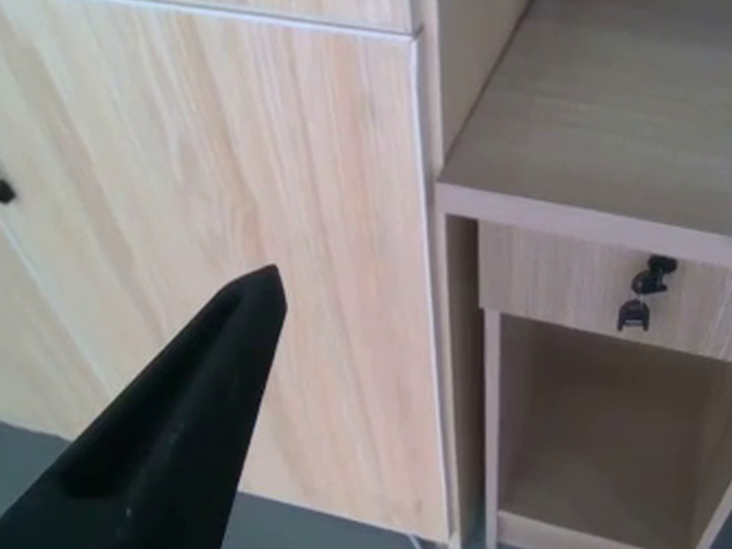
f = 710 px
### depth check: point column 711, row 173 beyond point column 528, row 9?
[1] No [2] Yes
1

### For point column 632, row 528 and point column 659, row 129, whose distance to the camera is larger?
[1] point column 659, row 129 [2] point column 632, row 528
2

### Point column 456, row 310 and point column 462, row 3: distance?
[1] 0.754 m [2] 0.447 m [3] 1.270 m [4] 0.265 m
4

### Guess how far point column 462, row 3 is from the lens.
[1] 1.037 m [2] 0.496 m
2

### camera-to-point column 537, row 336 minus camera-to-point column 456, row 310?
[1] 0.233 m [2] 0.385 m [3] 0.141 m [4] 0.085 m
1

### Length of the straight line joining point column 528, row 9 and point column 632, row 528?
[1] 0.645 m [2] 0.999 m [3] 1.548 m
1

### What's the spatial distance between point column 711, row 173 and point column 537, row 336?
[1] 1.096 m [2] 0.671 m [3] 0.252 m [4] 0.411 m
4

